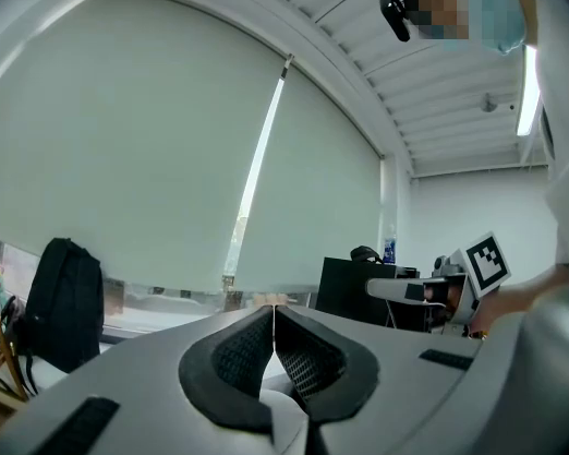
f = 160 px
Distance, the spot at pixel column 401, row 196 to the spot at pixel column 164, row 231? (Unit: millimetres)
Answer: 2695 mm.
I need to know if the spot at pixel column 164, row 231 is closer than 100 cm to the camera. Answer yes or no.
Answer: Yes.
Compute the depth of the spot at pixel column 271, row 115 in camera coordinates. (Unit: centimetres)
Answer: 94.3 cm.
